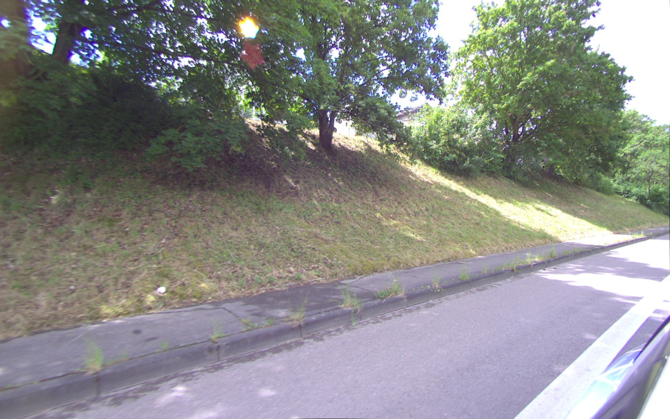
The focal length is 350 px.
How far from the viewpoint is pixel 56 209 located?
6151 millimetres

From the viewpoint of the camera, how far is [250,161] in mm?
11409

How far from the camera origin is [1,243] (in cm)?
491

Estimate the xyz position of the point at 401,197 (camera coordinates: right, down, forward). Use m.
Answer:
(2.73, -0.28, 13.30)

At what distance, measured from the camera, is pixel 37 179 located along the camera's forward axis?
6582 mm

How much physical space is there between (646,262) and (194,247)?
1198cm

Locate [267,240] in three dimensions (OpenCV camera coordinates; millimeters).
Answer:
(-1282, 683, 6989)

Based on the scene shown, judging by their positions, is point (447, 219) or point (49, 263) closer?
point (49, 263)

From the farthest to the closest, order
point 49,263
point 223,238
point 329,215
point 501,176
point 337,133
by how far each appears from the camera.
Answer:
point 501,176 → point 337,133 → point 329,215 → point 223,238 → point 49,263

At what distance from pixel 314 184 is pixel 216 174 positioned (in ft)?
11.0

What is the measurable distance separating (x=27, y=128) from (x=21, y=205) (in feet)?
8.18

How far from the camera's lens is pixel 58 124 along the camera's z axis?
7.96m

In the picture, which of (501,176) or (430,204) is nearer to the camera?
(430,204)

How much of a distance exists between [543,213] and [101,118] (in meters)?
19.9

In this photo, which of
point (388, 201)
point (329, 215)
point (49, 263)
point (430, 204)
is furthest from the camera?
point (430, 204)

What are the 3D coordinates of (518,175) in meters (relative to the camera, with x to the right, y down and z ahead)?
(13.21, -2.04, 24.42)

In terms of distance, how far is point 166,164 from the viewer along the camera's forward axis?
29.4 ft

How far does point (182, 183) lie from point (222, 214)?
1.61 metres

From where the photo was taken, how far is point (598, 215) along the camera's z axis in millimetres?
23098

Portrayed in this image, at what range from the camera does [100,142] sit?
336 inches

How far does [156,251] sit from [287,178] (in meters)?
5.88

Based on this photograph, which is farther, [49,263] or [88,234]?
[88,234]

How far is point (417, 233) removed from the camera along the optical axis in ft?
33.3
